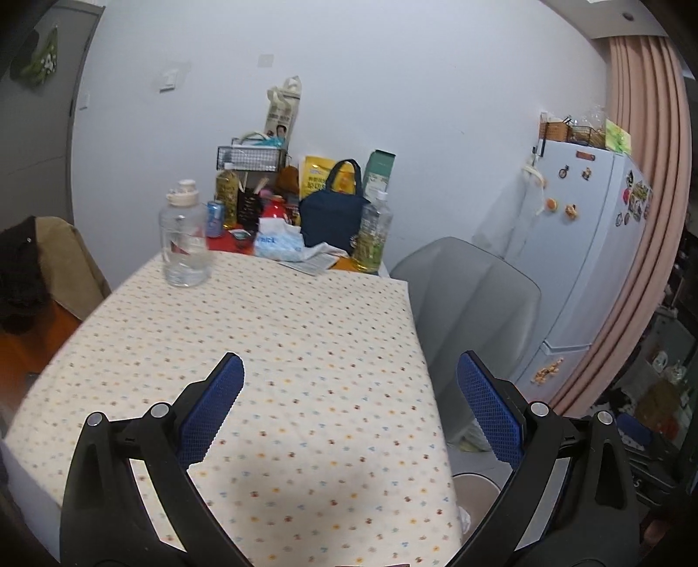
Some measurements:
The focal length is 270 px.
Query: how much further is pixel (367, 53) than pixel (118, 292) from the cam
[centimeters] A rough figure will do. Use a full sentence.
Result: The depth gap between pixel (118, 292) and the farther pixel (367, 53) is 38 cm.
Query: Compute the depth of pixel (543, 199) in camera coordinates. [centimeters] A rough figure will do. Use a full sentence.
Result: In camera coordinates, pixel (543, 199) has a depth of 94 cm.
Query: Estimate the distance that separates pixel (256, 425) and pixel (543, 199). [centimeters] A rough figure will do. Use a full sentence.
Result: The straight-line distance between pixel (256, 425) and pixel (543, 199) is 131 cm.
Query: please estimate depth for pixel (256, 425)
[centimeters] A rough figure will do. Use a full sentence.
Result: The distance from the camera to pixel (256, 425) is 30 cm.
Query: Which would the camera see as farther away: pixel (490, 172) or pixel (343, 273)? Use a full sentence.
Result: As for pixel (490, 172) and pixel (343, 273), the farther away is pixel (490, 172).
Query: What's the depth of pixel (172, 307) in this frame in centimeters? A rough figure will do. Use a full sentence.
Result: The range from the camera to pixel (172, 307) is 45 cm.
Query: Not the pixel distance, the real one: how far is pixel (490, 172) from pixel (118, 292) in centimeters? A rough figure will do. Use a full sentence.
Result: The estimated distance from pixel (118, 292) to pixel (490, 172) is 143 cm.
